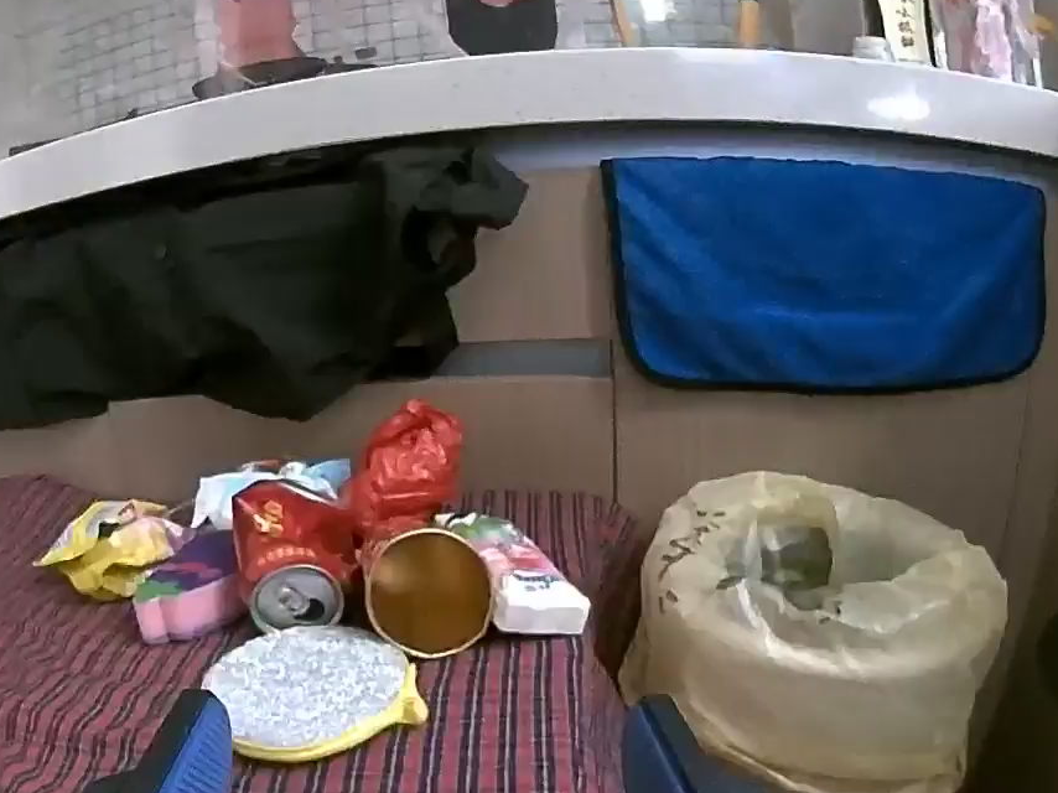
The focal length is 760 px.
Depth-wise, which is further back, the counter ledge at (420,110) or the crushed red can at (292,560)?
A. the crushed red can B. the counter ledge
B. the counter ledge
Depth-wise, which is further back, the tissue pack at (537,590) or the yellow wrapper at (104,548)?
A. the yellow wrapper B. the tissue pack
A. the yellow wrapper
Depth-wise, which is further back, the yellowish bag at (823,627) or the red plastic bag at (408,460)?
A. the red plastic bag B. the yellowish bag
A. the red plastic bag
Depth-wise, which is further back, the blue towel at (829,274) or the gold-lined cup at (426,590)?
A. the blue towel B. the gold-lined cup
A. the blue towel
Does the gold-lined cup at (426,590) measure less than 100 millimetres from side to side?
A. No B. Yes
B. Yes
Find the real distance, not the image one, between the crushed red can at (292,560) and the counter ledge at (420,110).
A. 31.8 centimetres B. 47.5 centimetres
A. 31.8 centimetres
